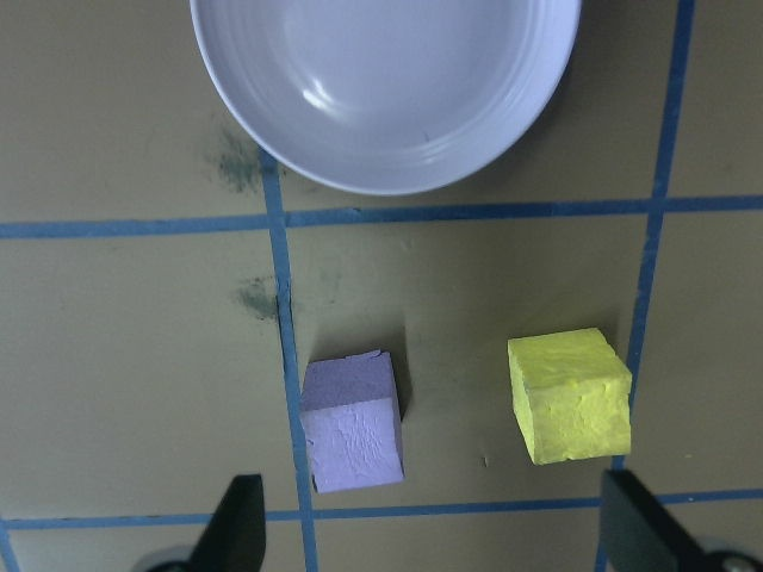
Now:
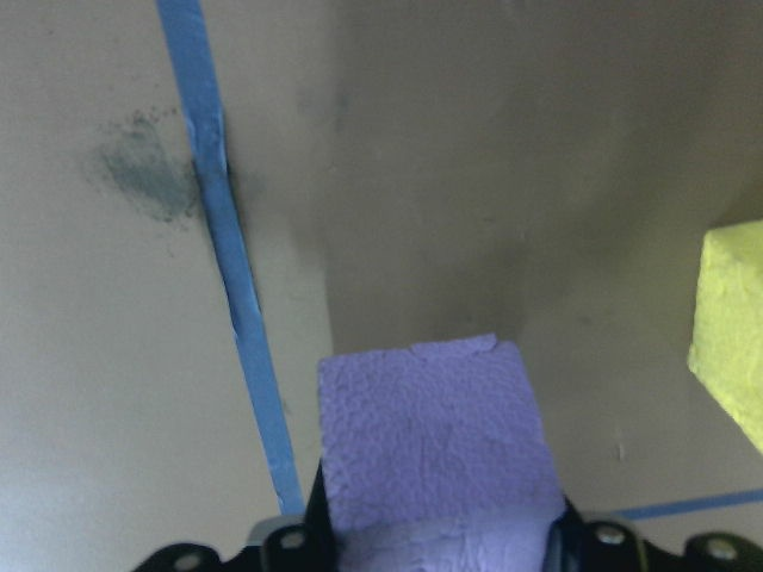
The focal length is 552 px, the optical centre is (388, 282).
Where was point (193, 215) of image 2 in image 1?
[273, 317]
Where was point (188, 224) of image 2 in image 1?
[270, 321]
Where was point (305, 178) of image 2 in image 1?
[321, 305]
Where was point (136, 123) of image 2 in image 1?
[256, 280]
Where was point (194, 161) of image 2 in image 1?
[277, 296]
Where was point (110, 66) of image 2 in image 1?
[250, 260]
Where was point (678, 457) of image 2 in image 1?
[521, 468]
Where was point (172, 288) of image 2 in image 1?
[259, 349]
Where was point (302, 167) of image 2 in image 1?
[320, 301]
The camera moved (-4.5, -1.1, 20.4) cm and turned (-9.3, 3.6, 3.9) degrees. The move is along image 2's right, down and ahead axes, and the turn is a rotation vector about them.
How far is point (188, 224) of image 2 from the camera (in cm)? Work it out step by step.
Match in image 1: (270, 321)
Lens distortion: small
Without the rotation = (270, 321) rotated by (9.3, -3.6, -3.9) degrees = (233, 240)
Shift in x = 233 - 188 = 45 px
Pixels from centre = 233 - 388 = -155 px
Depth = (focal length * move right - pixels from centre * move ahead) / shift = (552 * (-4.5) - (-155) * 20.4) / 45 = (-2484 - (-3162)) / 45 = 678 / 45 = 15.1 cm
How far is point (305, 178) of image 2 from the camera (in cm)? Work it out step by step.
Match in image 1: (321, 305)
Lens distortion: small
Without the rotation = (321, 305) rotated by (9.3, -3.6, -3.9) degrees = (284, 221)
Shift in y = 221 - 178 = 43 px
Pixels from centre = 221 - 282 = -61 px
Depth = (focal length * move down - pixels from centre * move ahead) / shift = (552 * (-1.1) - (-61) * 20.4) / 43 = (-607.2 - (-1244.4)) / 43 = 637.2 / 43 = 14.8 cm
